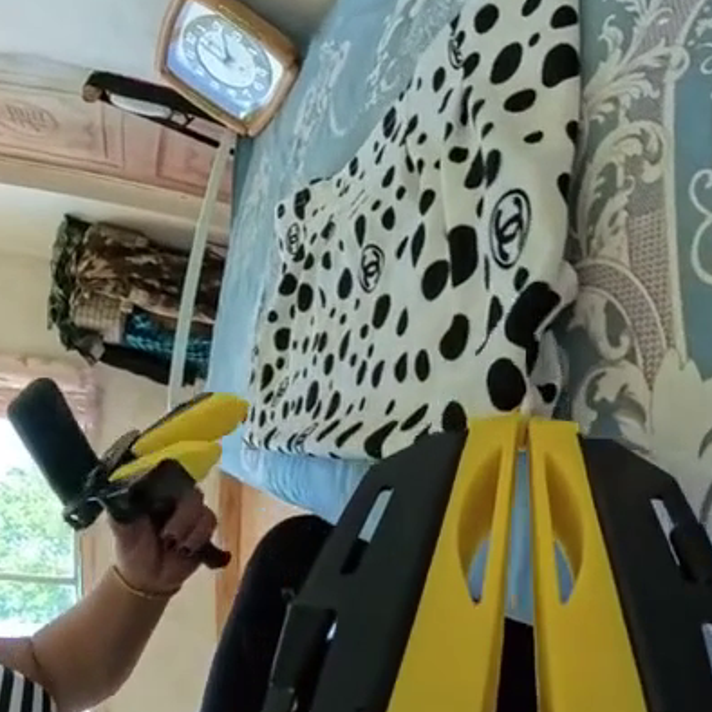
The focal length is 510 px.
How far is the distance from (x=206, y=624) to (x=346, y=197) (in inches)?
158.61

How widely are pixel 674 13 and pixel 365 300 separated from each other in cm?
32.4

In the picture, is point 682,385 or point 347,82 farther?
point 347,82

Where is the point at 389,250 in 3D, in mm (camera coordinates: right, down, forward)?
(26, -89, 430)

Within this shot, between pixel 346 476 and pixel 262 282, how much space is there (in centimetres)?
62.8

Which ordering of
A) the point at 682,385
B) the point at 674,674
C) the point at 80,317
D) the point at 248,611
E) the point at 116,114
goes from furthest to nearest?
the point at 80,317
the point at 116,114
the point at 248,611
the point at 682,385
the point at 674,674

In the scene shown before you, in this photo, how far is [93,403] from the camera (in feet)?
11.18

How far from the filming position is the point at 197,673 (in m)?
3.56

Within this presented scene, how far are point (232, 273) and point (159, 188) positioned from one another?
5.087ft

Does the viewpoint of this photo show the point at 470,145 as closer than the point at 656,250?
No

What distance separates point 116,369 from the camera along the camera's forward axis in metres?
3.50

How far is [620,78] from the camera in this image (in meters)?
0.23

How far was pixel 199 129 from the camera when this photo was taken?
179.0 cm

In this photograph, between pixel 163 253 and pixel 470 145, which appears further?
pixel 163 253

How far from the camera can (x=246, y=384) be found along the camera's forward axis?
964 millimetres

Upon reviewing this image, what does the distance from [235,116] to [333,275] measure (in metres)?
1.19

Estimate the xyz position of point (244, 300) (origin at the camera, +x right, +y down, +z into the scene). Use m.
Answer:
(-0.248, -0.123, 1.145)

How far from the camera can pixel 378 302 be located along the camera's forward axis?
0.43m

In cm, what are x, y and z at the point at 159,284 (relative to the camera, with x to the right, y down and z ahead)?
(-106.7, -39.4, 273.3)

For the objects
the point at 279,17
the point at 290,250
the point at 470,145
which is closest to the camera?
the point at 470,145

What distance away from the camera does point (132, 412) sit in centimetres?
353.5

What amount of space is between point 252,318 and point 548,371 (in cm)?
84.4

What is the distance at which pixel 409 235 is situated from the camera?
40.1 centimetres
